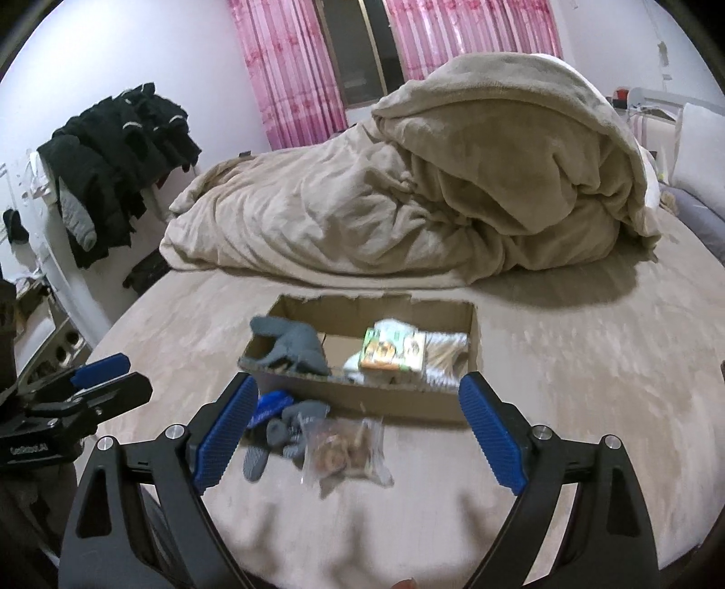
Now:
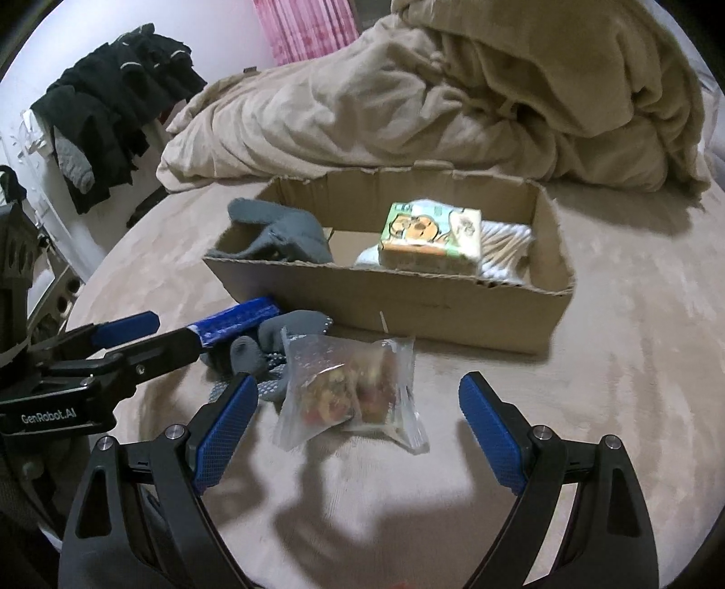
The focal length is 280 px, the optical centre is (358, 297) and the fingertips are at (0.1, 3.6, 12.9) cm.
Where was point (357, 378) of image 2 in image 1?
[347, 443]
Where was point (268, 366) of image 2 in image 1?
[289, 435]
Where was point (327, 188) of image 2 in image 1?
[320, 306]
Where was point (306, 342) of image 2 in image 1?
[315, 424]
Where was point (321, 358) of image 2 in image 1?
[325, 433]
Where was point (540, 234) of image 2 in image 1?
[473, 340]
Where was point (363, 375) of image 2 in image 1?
[351, 441]
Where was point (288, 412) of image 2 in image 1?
[307, 465]
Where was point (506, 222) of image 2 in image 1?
[450, 331]
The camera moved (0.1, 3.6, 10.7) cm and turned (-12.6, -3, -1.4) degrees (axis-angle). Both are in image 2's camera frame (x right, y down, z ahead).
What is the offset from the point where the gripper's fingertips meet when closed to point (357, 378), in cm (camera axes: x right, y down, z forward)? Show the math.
In image 1: (347, 443)
Lens distortion: too large to triangulate
Estimated depth ≈ 14.4 cm
Right of the camera = (x − centre x) × depth / focal length = (357 − 358) × 14.4 / 280 = -0.1 cm
Down from the camera = (y − centre y) × depth / focal length = (378 − 297) × 14.4 / 280 = 4.2 cm
Offset = (right, down, depth) − fingertips = (-0.1, 4.2, 14.4) − (0.1, 3.6, 12.9) = (-0.2, 0.6, 1.5) cm
Is that point where the fingertips would close? maybe
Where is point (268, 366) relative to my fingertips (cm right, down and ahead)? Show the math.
In image 1: (289, 435)
Lens distortion: too large to triangulate
Estimated depth ≈ 16.2 cm
Right of the camera ≈ -5.5 cm
Down from the camera ≈ 4.3 cm
Offset = (right, down, depth) − fingertips = (-5.5, 4.3, 16.2) − (0.1, 3.6, 12.9) = (-5.6, 0.7, 3.3) cm
Is that point where the fingertips would close? no
